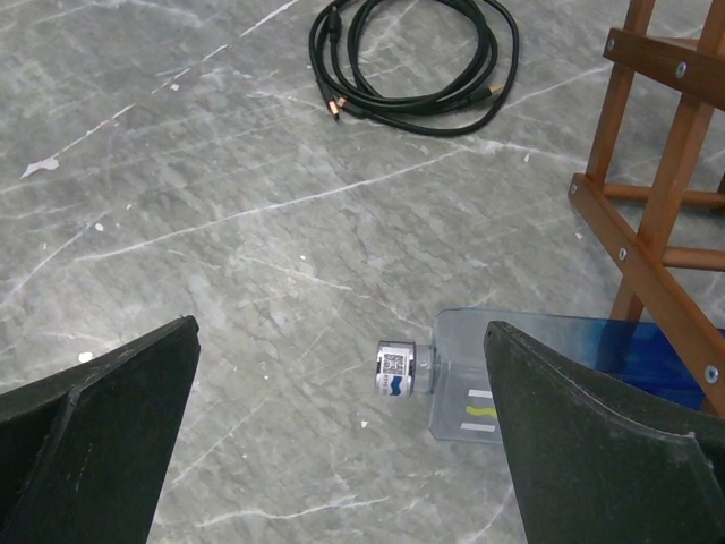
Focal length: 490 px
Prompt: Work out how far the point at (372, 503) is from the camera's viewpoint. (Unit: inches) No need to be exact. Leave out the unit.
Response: 13

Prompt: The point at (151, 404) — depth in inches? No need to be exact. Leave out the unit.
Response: 5

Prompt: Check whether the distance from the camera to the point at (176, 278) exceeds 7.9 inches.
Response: Yes.

